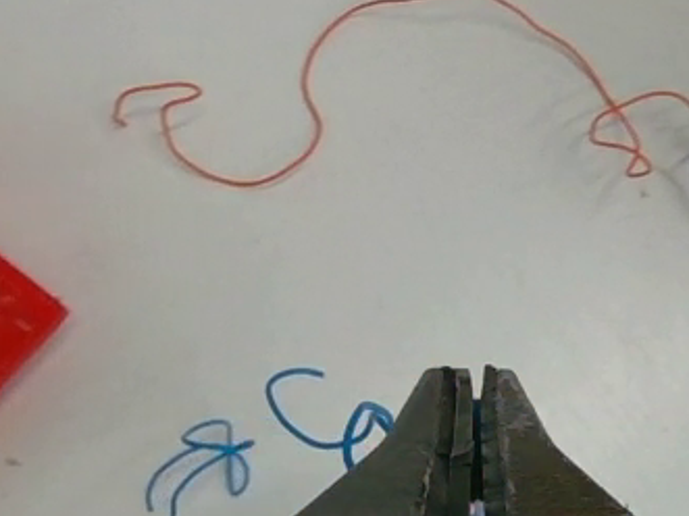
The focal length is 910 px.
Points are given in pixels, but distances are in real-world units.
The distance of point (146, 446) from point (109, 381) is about 3 centimeters.
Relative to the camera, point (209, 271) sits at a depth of 41 centimeters.
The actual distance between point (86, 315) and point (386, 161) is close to 15 centimeters.
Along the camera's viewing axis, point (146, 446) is 39 centimeters out.
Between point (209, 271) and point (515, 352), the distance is 14 centimeters.
